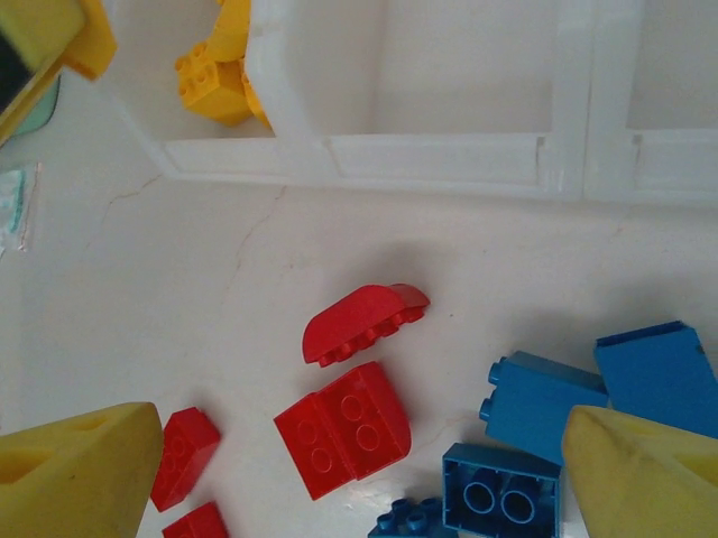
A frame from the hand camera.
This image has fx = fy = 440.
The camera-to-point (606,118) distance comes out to 14 centimetres.
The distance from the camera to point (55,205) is 41 centimetres.
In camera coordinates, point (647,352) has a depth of 15 centimetres.
